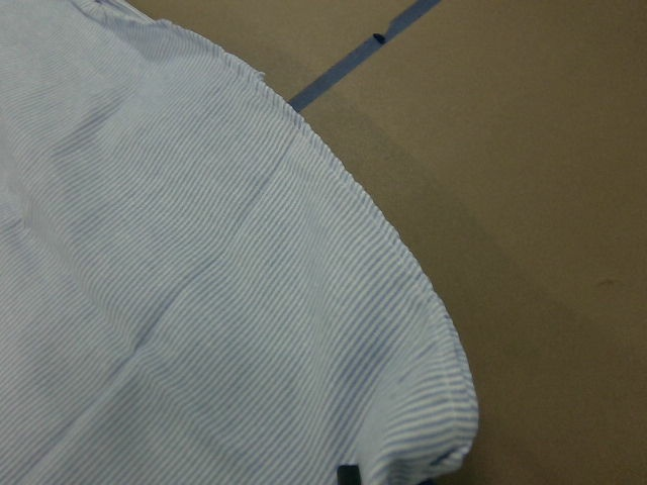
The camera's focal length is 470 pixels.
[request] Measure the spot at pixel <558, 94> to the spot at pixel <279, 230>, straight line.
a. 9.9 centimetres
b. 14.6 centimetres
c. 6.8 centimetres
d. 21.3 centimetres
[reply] b
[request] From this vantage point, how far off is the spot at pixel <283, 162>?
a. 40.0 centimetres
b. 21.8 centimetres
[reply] b
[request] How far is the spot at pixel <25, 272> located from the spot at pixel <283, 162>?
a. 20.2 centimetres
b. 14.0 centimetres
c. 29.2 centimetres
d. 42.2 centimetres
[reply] b
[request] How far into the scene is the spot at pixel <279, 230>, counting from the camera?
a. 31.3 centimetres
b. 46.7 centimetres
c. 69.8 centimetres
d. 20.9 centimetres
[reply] d
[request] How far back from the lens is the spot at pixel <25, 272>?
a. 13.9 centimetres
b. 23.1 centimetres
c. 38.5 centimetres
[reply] b
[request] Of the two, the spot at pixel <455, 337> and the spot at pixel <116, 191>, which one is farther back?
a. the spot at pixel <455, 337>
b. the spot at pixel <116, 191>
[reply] b
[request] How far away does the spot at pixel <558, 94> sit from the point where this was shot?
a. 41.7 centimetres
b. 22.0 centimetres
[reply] b
